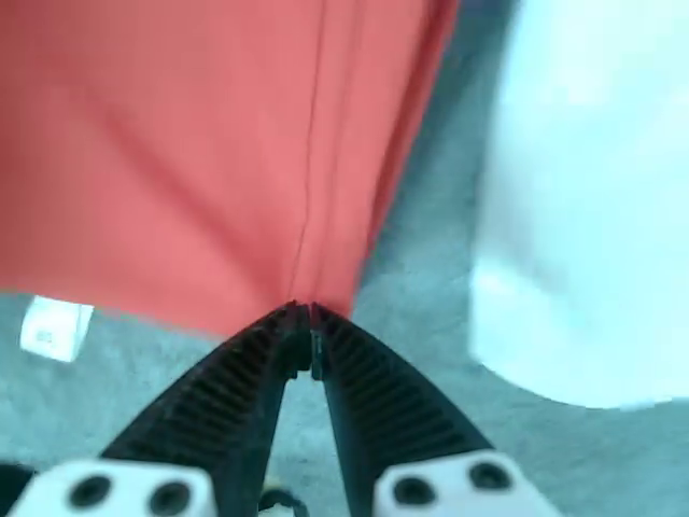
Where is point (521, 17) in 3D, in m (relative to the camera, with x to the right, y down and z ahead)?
(0.041, -0.053, 0.111)

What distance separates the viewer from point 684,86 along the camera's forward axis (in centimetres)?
10.9

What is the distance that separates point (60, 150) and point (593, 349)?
168 mm

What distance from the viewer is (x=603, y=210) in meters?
0.125

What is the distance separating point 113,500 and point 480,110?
0.118 metres

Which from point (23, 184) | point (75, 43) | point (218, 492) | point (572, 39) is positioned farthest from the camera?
point (23, 184)

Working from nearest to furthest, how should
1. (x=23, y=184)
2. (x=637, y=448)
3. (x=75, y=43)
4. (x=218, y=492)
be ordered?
(x=218, y=492) → (x=75, y=43) → (x=23, y=184) → (x=637, y=448)

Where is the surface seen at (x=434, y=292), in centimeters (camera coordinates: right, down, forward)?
(3.3, 1.3, 16.6)

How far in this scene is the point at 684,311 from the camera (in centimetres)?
13.1

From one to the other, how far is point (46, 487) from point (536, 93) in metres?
0.123

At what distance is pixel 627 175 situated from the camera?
12.0 cm

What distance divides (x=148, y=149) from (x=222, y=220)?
0.030m

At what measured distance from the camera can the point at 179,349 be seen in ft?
0.633

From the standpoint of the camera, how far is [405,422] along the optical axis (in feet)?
0.301

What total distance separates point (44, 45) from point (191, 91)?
4.3 centimetres

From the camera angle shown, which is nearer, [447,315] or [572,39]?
[572,39]

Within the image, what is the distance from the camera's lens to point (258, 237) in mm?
156

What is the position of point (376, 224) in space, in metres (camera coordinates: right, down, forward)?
(0.011, -0.009, 0.145)

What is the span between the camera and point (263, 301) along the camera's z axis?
16.5 centimetres

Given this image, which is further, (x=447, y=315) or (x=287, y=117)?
(x=447, y=315)

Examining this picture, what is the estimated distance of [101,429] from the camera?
227 mm

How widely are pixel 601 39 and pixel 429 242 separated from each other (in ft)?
0.233

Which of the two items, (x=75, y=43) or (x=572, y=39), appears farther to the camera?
(x=75, y=43)
